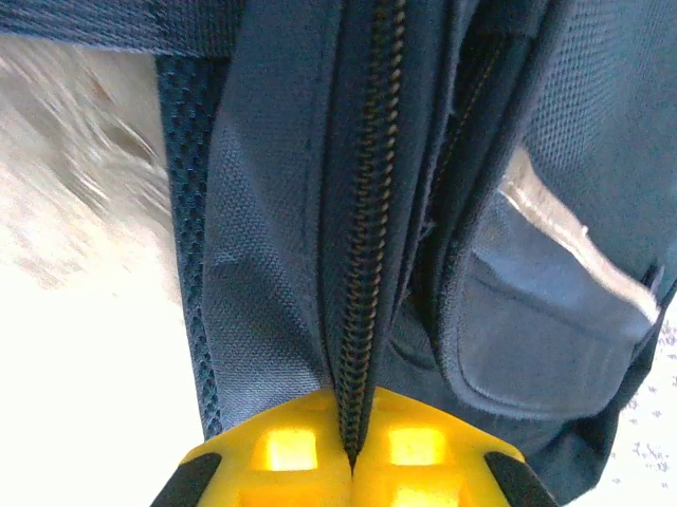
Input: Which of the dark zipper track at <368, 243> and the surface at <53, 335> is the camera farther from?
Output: The surface at <53, 335>.
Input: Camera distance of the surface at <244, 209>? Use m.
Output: Roughly 0.093 metres.
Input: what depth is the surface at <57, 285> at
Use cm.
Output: Roughly 10.9 centimetres.
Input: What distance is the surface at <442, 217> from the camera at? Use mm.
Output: Roughly 97 millimetres.
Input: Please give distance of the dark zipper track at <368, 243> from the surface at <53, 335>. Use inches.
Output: Roughly 3.8 inches.
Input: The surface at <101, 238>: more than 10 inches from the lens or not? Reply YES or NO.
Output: NO.
